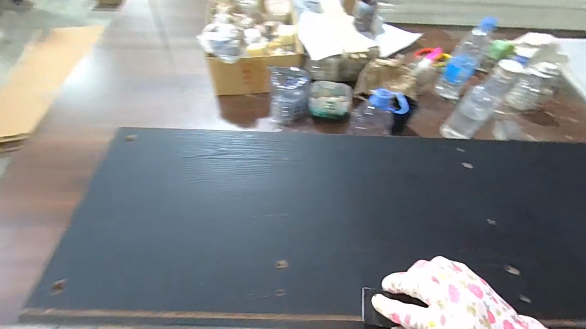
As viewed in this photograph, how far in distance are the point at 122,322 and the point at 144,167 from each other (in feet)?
0.782

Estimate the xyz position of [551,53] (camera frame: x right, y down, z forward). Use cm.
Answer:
(78.4, -33.7, 76.0)

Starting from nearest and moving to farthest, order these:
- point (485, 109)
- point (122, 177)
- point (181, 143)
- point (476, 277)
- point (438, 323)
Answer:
point (438, 323) → point (476, 277) → point (122, 177) → point (181, 143) → point (485, 109)

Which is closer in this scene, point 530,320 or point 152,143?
point 530,320

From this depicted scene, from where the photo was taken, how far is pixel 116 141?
389 mm

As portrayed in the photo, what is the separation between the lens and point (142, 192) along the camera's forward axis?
16.87 inches

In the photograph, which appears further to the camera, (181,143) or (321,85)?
(321,85)

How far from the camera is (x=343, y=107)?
24.32 inches

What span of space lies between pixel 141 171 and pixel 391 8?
43.59 inches

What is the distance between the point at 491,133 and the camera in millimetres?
647

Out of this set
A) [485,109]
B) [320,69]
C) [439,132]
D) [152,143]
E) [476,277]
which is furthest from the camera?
[320,69]

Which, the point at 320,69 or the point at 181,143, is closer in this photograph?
the point at 181,143

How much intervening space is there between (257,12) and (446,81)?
1.903ft

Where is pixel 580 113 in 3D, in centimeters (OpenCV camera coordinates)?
(83.1, -14.8, 72.6)

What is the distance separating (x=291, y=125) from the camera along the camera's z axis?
65.1cm

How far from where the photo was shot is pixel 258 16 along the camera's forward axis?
753 mm

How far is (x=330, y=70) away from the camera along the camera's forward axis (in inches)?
27.79

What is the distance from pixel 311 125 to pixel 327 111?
56mm

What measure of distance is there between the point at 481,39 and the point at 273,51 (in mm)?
499

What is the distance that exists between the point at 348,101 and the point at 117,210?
0.522 m

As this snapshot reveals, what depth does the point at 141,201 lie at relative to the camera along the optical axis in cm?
42.9

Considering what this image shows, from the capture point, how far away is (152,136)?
0.436 m

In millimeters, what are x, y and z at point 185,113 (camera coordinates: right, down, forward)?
(-266, -126, 623)
